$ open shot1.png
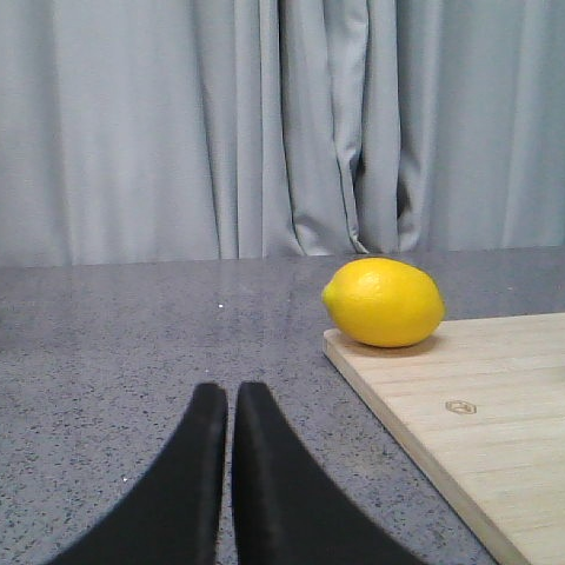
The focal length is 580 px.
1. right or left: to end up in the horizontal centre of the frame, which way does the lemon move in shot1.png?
left
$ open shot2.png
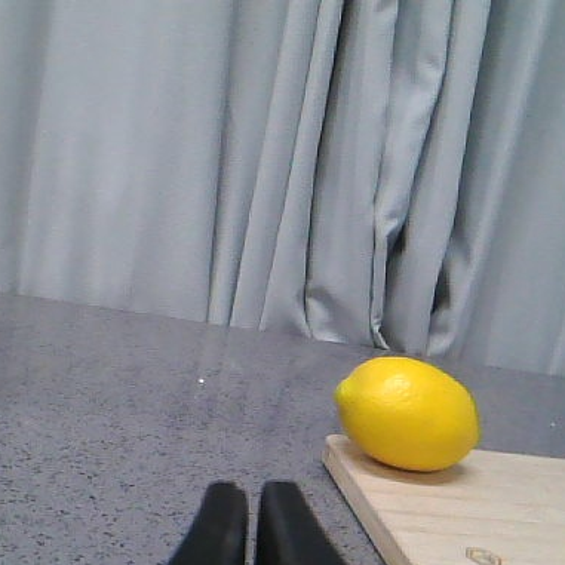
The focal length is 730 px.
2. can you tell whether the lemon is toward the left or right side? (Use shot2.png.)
right
